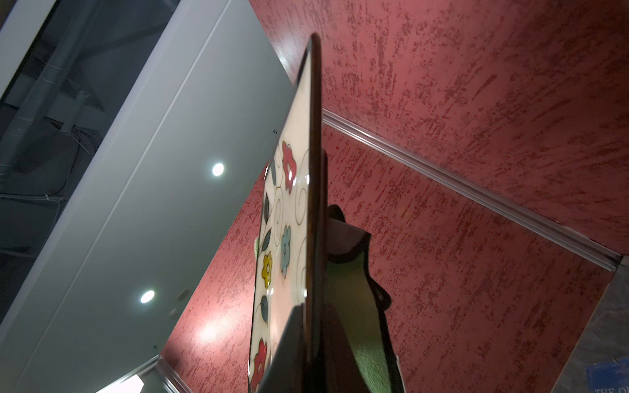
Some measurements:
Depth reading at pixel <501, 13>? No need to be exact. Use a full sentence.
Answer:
The camera sees pixel <501, 13> at a depth of 9 inches.
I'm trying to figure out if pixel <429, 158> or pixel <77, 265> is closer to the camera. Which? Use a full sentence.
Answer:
Out of pixel <429, 158> and pixel <77, 265>, closest to the camera is pixel <429, 158>.
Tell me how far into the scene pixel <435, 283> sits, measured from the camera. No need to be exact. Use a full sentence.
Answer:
The distance from the camera to pixel <435, 283> is 25 inches.
